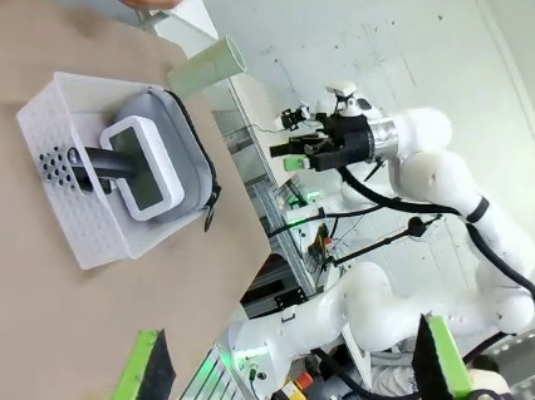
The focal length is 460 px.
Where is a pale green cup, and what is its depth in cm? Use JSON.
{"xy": [207, 67], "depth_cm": 93.7}
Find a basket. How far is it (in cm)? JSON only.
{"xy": [89, 221], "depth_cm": 46.0}
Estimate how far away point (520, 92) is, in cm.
303.2
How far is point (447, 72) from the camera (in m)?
3.180
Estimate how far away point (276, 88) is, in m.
3.533
